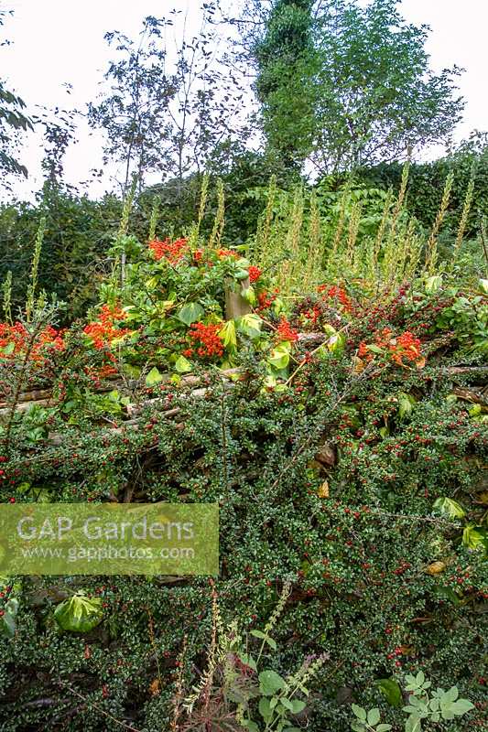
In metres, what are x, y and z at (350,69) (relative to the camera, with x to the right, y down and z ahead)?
(1.81, -5.06, 8.97)

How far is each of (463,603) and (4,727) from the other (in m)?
1.26

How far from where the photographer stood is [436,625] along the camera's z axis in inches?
60.0

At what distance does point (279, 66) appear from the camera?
1062cm

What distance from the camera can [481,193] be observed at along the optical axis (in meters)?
8.34

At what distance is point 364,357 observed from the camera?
5.53 feet

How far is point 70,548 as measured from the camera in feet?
4.29

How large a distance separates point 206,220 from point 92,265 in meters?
1.70

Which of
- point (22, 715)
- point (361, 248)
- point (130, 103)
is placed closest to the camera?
point (22, 715)

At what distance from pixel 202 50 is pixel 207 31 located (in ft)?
0.96

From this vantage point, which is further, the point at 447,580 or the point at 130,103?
the point at 130,103

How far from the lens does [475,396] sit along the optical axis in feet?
5.60

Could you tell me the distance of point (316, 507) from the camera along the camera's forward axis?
140 cm

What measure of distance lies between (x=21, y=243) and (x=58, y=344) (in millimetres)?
4690

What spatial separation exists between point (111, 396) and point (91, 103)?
662 cm

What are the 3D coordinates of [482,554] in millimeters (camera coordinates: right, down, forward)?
(663, 522, 1462)

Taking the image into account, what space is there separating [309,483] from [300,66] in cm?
1041

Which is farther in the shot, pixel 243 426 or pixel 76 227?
pixel 76 227

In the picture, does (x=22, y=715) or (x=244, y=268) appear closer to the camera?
(x=22, y=715)

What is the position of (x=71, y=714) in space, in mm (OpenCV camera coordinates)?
(-427, 863, 1305)

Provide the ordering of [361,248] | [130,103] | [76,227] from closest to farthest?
[361,248], [76,227], [130,103]

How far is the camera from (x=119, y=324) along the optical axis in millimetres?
1863

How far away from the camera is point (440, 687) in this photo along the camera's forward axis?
1442mm
